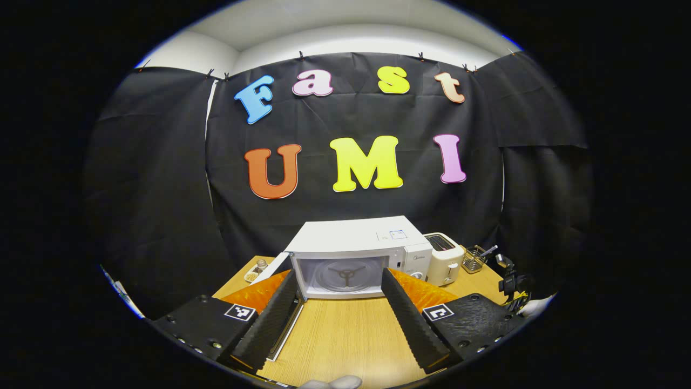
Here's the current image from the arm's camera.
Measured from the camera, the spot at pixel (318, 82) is 0.716 metres away.
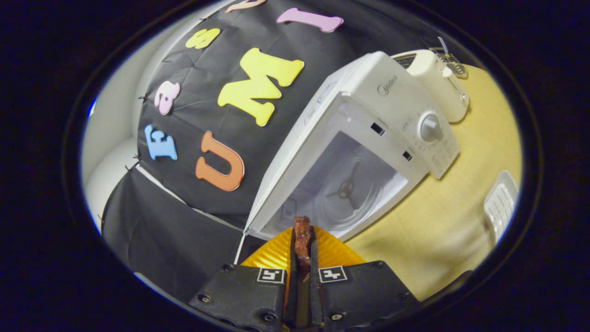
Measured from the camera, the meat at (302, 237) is 0.112 metres away.
